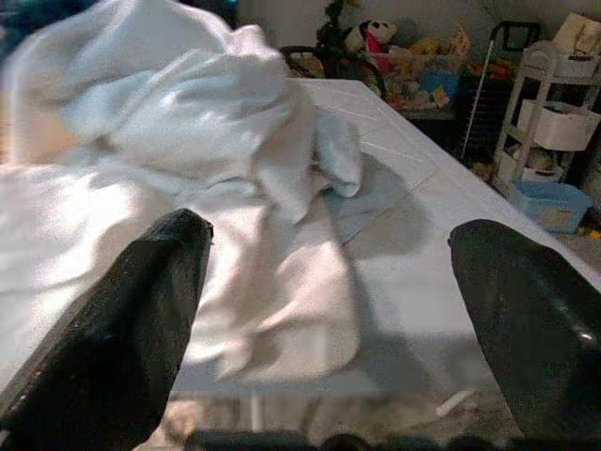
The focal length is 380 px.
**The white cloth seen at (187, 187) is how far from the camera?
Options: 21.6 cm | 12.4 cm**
21.6 cm

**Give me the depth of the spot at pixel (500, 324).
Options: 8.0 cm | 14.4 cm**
8.0 cm

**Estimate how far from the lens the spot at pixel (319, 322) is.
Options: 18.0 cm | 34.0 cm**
18.0 cm

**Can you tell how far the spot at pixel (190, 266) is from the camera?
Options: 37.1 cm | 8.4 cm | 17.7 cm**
8.4 cm

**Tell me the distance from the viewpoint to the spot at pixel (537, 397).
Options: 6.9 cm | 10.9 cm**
6.9 cm

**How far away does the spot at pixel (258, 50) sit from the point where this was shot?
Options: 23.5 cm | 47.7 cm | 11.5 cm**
23.5 cm

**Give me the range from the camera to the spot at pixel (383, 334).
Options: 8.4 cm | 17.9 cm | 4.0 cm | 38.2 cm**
17.9 cm

